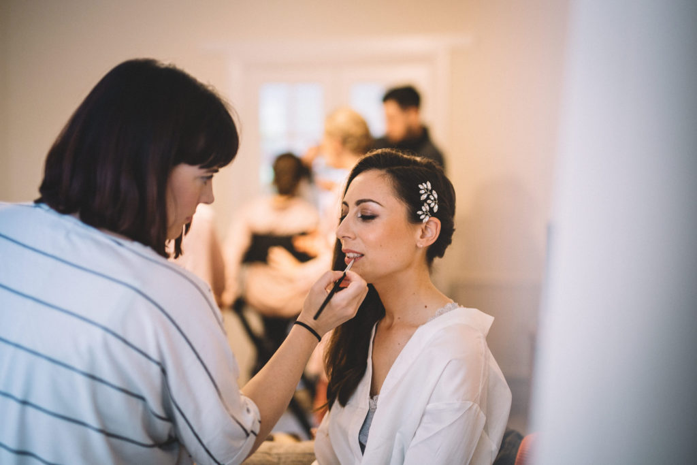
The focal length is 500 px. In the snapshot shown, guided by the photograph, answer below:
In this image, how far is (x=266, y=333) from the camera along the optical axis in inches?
117

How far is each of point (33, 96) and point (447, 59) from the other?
10.2 feet

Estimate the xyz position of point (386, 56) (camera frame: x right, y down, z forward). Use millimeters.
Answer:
(281, -1290, 3646)

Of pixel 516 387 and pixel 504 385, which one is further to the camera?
pixel 516 387

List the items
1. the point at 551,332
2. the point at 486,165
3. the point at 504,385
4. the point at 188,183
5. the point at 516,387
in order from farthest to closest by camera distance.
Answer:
the point at 486,165
the point at 516,387
the point at 504,385
the point at 188,183
the point at 551,332

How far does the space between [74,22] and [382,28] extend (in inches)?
90.2

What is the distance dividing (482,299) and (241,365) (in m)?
1.92

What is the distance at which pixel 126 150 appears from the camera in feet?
2.47

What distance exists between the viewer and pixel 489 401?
1.12 meters

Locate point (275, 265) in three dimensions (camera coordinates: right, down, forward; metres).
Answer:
(-0.42, 0.19, 2.83)

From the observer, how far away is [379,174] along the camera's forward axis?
4.33 feet

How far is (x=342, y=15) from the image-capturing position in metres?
3.64

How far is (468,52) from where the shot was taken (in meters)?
3.52

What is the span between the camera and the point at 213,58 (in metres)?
3.74

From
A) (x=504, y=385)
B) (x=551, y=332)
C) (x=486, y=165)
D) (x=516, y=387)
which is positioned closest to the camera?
(x=551, y=332)

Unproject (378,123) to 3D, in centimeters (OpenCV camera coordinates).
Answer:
(23, -83, 379)

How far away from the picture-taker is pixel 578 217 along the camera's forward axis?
0.61 meters

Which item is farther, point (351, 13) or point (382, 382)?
point (351, 13)

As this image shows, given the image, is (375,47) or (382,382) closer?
(382,382)

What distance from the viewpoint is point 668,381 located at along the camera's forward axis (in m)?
0.58

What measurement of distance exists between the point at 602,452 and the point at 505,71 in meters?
2.51

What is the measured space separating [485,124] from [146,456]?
2976 millimetres

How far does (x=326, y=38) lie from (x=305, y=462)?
309 cm
